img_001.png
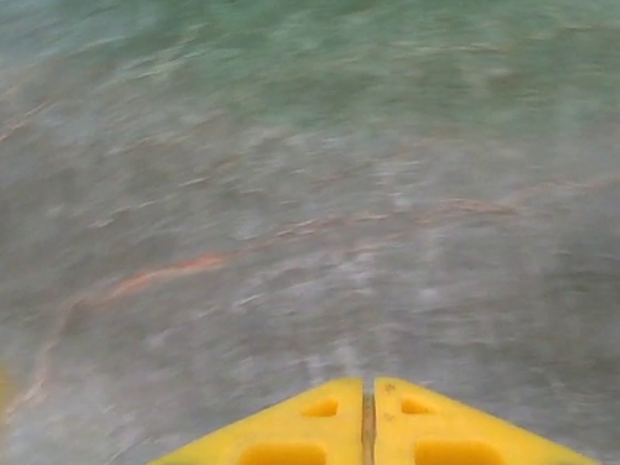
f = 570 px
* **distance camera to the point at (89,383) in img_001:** 25 centimeters.
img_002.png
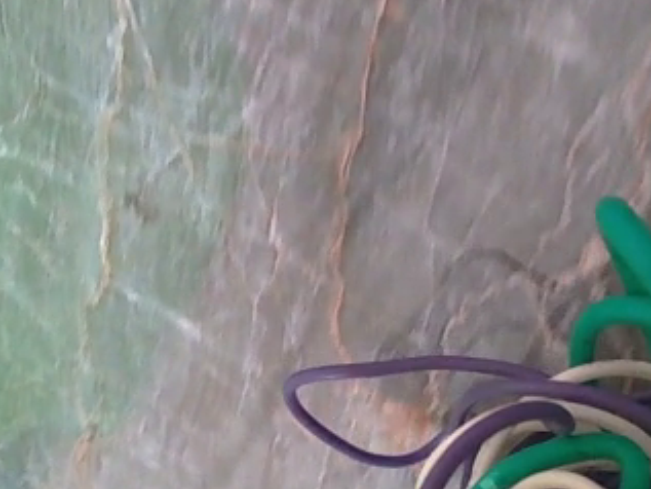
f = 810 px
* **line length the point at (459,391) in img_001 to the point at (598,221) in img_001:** 7 centimeters.
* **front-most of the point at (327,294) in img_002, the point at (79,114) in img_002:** The point at (327,294) in img_002.
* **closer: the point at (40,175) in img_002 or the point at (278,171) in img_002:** The point at (278,171) in img_002.
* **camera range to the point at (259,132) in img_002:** 13 centimeters.
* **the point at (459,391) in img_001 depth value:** 18 centimeters.
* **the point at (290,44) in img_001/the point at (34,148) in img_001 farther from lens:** The point at (34,148) in img_001.
